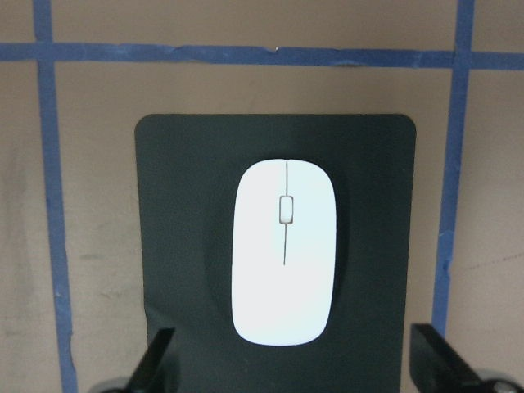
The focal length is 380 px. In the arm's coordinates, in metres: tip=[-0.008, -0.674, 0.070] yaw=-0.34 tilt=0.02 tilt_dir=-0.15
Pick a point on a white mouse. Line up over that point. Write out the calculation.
White mouse: at (284, 250)
Going straight down, the gripper lands at: (283, 289)
Gap right in the picture ≈ 0.001 m
Gap up in the picture ≈ 0.022 m
Picture right, in the arm's axes = (cos(yaw), sin(yaw)) = (cos(-0.34), sin(-0.34)) = (0.943, -0.333)
Picture up, in the arm's axes = (-sin(yaw), cos(yaw)) = (0.333, 0.943)
Move = gap right × picture right + gap up × picture up = 0.001 × (0.943, -0.333) + 0.022 × (0.333, 0.943) = (0.008, 0.020) m
New position = tip + move = (-0.008, -0.674) + (0.008, 0.020) = (0.000, -0.654) m
Length of the move = √(0.008² + 0.020²) = 0.022 m
Lined up before the move (within 0.02 m)? 0.022 ≥ 0.02, so no
